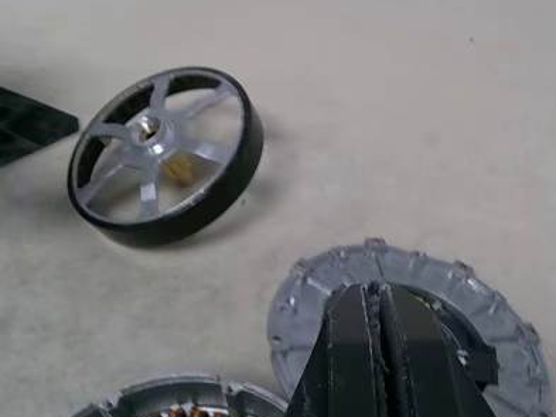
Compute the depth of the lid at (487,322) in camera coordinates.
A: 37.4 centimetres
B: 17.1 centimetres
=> B: 17.1 centimetres
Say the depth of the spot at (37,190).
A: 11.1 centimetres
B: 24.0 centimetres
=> B: 24.0 centimetres
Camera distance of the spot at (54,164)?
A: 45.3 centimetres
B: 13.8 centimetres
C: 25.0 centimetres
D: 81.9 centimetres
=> C: 25.0 centimetres
